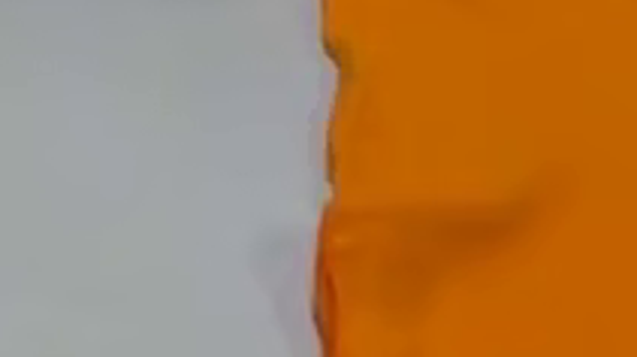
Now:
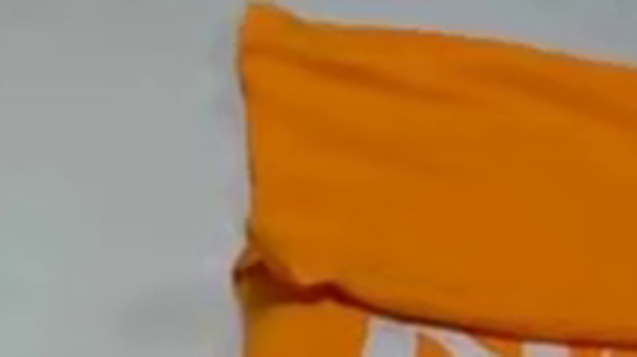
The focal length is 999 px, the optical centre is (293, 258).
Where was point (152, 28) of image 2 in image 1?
out of view
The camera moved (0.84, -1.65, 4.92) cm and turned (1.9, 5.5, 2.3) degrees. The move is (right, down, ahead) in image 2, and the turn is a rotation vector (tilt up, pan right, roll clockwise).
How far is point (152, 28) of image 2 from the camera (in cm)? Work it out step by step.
In image 1: out of view, so can't triangulate
Depth ≈ 44.0 cm
